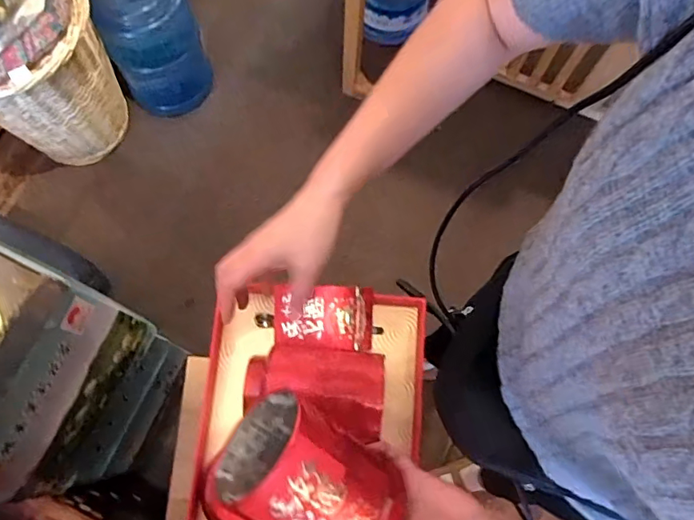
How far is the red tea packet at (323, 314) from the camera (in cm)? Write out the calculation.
Endpoints: (273, 314), (372, 321)
Physical span ≈ 11.2 cm
Span in pixels = √((372 - 273)² + (321 - 314)²) = 99 px
Focal length ≈ 500 px
Distance = focal length × physical span / span in pixels = 500 × 11.2 / 99 = 56.6 cm
